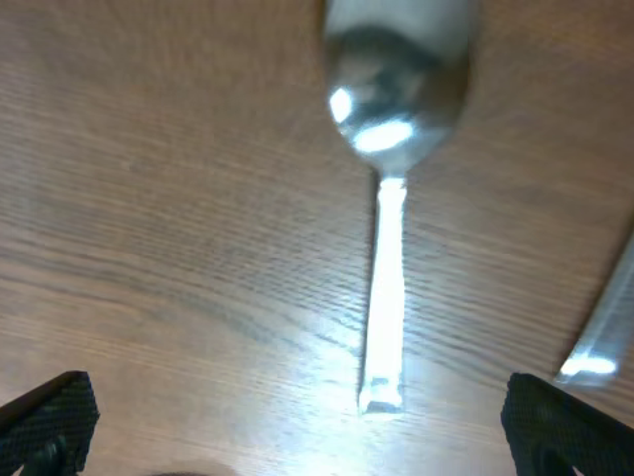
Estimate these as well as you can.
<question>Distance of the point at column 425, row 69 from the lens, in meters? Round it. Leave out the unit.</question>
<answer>0.13</answer>
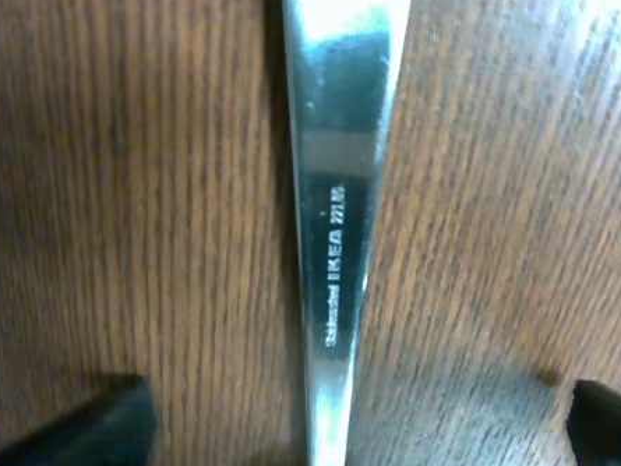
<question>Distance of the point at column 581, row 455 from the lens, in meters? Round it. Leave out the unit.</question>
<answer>0.08</answer>
